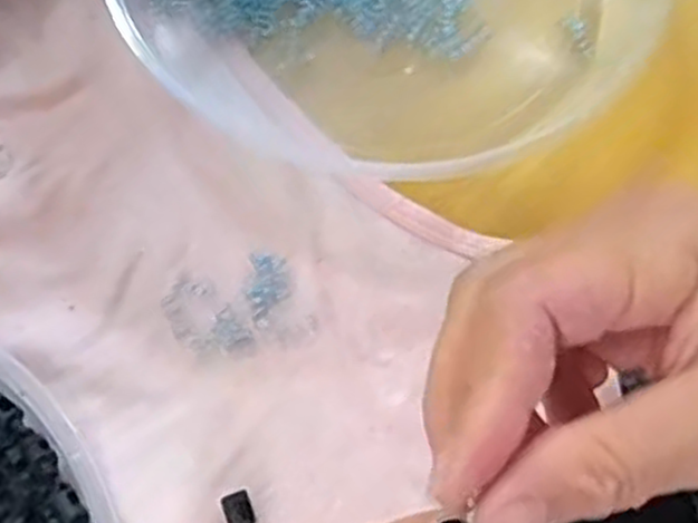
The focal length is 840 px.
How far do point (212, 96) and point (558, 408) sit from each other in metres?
0.19

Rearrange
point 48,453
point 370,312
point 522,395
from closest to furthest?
point 522,395
point 48,453
point 370,312

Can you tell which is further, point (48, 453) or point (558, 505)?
point (48, 453)

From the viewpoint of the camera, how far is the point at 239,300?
32.3cm

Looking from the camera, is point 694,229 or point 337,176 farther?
point 337,176

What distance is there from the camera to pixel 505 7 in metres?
0.36

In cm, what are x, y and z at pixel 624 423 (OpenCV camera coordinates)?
(5.8, 3.3, 18.3)

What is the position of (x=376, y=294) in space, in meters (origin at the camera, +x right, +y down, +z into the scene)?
(0.010, 0.012, 0.326)

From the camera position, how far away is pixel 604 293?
18.0cm

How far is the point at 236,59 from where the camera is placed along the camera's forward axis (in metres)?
0.35

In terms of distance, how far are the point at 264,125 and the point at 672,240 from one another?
0.651 ft

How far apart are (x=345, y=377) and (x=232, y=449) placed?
0.05 m

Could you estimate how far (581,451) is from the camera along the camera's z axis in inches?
7.17

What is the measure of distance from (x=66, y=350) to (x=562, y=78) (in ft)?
0.75

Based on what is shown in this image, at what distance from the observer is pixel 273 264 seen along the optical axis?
0.33 m

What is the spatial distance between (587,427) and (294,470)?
14.8cm

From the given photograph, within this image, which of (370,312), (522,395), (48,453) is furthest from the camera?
(370,312)

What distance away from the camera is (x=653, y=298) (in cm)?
18.3

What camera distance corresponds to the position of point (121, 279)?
32.6 cm

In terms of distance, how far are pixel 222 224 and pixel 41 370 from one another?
87mm

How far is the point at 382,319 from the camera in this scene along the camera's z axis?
0.32m

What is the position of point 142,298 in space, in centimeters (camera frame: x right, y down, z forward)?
(-8.0, 1.4, 32.3)

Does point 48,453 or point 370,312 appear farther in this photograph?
point 370,312
